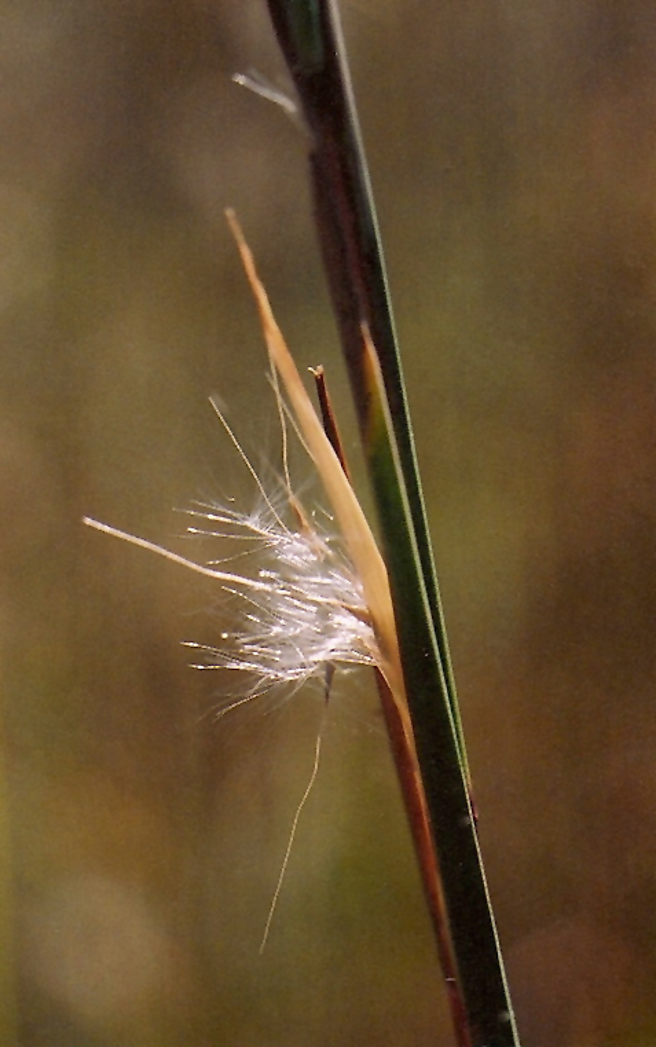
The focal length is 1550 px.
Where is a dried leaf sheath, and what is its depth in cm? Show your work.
Pixel: (330, 480)
Opposite edges: (231, 212), (405, 703)
Size in pixels = sqrt((405 - 231)**2 + (703 - 212)**2) = 521 px
Physical size ~ 3.3 cm
Depth = focal length * physical size / size in pixels = 1550 * 3.3 / 521 = 9.8 cm
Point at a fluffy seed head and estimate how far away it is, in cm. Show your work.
Pixel: (286, 600)
Opposite edges: (249, 515), (321, 678)
Size in pixels = sqrt((321 - 249)**2 + (678 - 515)**2) = 178 px
Physical size ~ 1.5 cm
Depth = focal length * physical size / size in pixels = 1550 * 1.5 / 178 = 13.1 cm
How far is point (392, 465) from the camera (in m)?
0.089
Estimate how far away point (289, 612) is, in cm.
13.1
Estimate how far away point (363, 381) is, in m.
0.090
